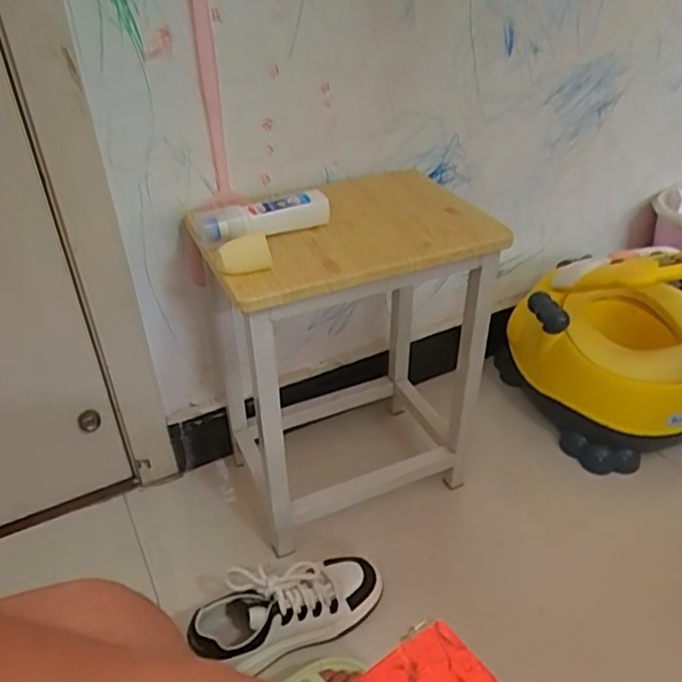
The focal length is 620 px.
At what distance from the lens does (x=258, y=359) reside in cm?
68.6

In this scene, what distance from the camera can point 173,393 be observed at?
0.952 metres

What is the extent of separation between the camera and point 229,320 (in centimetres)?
87.4

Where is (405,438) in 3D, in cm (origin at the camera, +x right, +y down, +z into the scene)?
(11.5, 17.3, 110.4)

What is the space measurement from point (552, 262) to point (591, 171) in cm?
17.1

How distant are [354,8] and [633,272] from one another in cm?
53.4

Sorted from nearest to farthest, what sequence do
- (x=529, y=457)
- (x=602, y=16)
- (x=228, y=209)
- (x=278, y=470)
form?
(x=228, y=209), (x=278, y=470), (x=602, y=16), (x=529, y=457)

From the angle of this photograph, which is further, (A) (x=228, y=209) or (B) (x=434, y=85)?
(B) (x=434, y=85)

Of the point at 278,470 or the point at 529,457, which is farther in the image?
the point at 529,457

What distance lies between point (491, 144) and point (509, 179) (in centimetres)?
8.3

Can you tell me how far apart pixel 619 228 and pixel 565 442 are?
0.455 metres

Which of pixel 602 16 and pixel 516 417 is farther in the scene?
pixel 516 417

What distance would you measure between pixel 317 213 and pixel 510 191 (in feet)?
1.473

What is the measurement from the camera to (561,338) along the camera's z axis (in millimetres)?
1001

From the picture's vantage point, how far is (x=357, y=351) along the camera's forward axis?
1.057m

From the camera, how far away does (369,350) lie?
1062mm

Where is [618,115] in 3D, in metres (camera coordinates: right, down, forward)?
(0.476, -0.386, 1.069)

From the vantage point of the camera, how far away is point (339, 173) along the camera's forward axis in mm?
839

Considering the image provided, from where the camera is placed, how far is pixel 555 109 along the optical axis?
38.76 inches

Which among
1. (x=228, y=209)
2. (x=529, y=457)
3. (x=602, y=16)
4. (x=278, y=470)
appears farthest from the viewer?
(x=529, y=457)

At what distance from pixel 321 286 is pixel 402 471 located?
1.248 ft

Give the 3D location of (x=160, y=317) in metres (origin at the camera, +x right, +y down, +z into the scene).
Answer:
(-0.263, -0.035, 0.910)

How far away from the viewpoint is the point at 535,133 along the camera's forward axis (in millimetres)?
988
